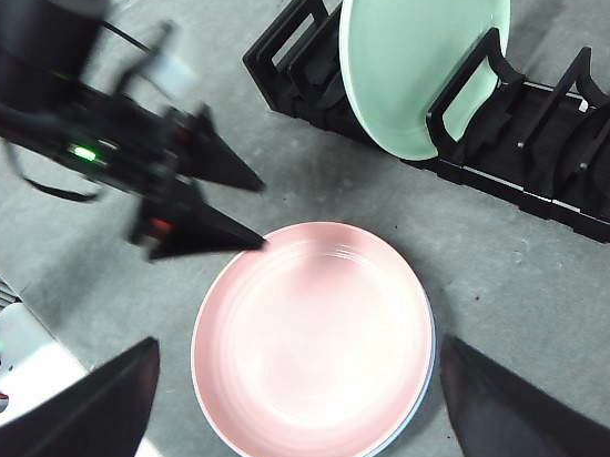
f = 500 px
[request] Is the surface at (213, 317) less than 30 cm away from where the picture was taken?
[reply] No
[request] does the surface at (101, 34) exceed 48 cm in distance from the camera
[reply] No
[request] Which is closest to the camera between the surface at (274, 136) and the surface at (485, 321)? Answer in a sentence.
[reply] Looking at the surface at (274, 136) and the surface at (485, 321), the camera sits closer to the surface at (485, 321).
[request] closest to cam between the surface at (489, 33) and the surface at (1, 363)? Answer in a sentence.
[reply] In the depth comparison of the surface at (489, 33) and the surface at (1, 363), the closer one is the surface at (489, 33).
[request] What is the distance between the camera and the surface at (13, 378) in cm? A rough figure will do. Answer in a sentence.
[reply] The camera sees the surface at (13, 378) at a depth of 52 cm.
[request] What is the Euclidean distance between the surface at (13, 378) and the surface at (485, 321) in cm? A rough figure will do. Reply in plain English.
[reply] Straight-line distance, the surface at (13, 378) to the surface at (485, 321): 47 cm.
